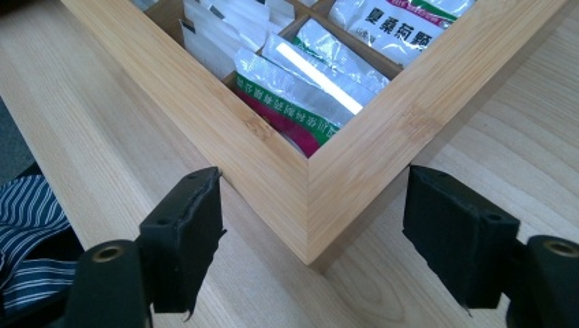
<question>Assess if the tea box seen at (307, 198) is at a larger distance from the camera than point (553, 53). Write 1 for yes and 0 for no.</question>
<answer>0</answer>
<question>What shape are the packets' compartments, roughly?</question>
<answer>Rectangular</answer>
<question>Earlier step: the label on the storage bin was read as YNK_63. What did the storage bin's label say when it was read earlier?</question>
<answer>YNK_63</answer>
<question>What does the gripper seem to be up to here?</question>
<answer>Reaching for the wooden box's corner</answer>
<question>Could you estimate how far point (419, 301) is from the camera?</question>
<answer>roughly 152 mm</answer>
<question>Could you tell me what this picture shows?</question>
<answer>A gripper's two black fingers are positioned around the corner of a wooden box with compartments holding packets, on a light wood-grain surface.</answer>
